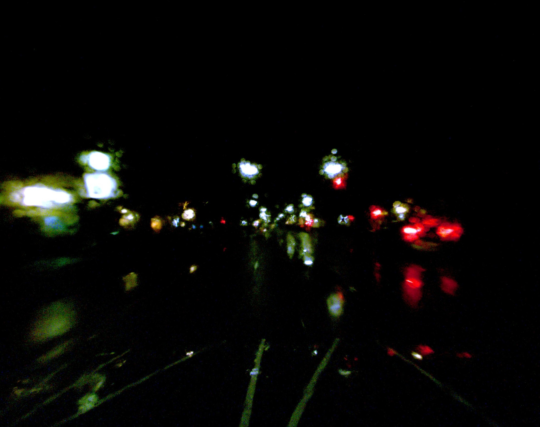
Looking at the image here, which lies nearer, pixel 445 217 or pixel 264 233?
pixel 445 217

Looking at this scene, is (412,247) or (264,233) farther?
(264,233)

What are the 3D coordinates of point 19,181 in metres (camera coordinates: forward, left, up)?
(10.48, 12.10, 1.50)

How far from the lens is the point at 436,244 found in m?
9.67

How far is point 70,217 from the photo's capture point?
14362 mm

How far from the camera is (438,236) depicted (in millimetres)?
9654

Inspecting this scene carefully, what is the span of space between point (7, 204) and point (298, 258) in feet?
45.4

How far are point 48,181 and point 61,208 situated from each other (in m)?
2.40

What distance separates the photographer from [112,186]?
411 inches

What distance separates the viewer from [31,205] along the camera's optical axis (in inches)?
418

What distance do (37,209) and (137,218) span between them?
8.61 metres

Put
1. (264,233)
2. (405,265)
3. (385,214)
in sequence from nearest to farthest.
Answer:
(405,265), (264,233), (385,214)

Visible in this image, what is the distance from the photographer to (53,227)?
13.9m

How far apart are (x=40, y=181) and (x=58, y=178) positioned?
76 centimetres

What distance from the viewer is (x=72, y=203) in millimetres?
13049

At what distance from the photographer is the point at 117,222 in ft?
56.3

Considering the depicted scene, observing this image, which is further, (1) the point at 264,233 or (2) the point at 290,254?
(1) the point at 264,233

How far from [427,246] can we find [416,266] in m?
1.05

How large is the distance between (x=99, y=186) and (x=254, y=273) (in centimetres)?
825

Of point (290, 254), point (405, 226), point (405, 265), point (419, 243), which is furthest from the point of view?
point (290, 254)

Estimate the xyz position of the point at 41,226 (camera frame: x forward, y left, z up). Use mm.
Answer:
(11254, 11961, -698)

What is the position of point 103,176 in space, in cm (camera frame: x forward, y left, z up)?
(1009, 764, 167)

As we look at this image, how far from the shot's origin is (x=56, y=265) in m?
9.20
